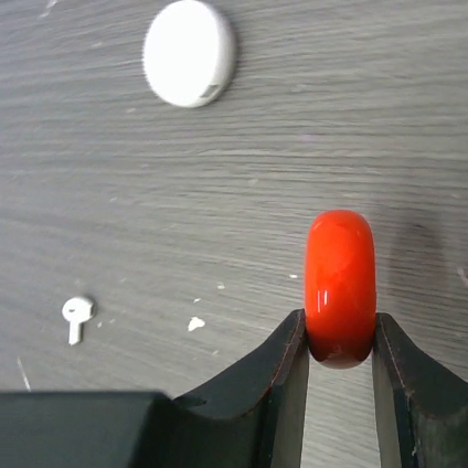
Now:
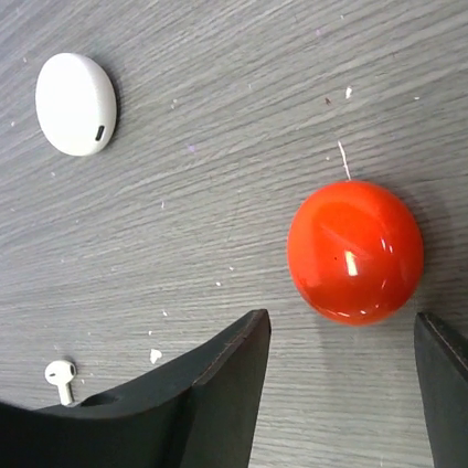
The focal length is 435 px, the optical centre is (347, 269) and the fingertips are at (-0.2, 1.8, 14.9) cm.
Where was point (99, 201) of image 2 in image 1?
[179, 154]
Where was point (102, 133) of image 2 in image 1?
[212, 92]
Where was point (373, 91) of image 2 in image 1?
out of view
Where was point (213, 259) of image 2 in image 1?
[295, 251]
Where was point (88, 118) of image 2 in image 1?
[204, 74]
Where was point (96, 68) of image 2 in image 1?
[226, 27]
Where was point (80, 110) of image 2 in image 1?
[196, 62]
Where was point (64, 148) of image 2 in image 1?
[163, 93]
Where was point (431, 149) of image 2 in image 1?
out of view
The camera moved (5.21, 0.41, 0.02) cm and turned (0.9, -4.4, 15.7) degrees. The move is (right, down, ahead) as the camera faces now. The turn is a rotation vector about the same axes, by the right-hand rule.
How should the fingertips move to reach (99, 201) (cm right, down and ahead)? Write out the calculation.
Match in image 1: (179, 154)
Lens distortion: small
With the camera's turn undone = (179, 154) rotated by (-0.9, 4.4, -15.7) degrees = (194, 208)
Parallax in x = 194 - 99 = 95 px
Pixels from centre = 194 - 347 = -153 px
Depth = (focal length · move right - pixels from centre · move ahead) / parallax = (435 · 5.21 - (-153) · 0.02) / 95 = (2266.35 - (-3.06)) / 95 = 2269.41 / 95 = 23.9 cm
Right of the camera = (x - centre x) · depth / focal length = (99 - 347) · 23.9 / 435 = -13.6 cm
Down from the camera = (y - centre y) · depth / focal length = (201 - 269) · 23.9 / 435 = -3.7 cm
Offset = (right, down, depth) - fingertips = (-13.6, -3.7, 23.9) - (-0.2, 1.8, 14.9) = (-13.4, -5.5, 9.0) cm
Between the fingers? no
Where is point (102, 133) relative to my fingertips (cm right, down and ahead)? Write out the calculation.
Match in image 1: (212, 92)
Lens distortion: small
With the camera's turn undone = (212, 92) rotated by (-0.9, 4.4, -15.7) degrees = (208, 141)
Parallax in x = 208 - 102 = 106 px
Pixels from centre = 208 - 347 = -139 px
Depth = (focal length · move right - pixels from centre · move ahead) / parallax = (435 · 5.21 - (-139) · 0.02) / 106 = (2266.35 - (-2.78)) / 106 = 2269.13 / 106 = 21.4 cm
Right of the camera ≈ -12.2 cm
Down from the camera ≈ -6.8 cm
Offset = (right, down, depth) - fingertips = (-12.2, -6.8, 21.4) - (-0.2, 1.8, 14.9) = (-12.0, -8.6, 6.5) cm
Between the fingers? no
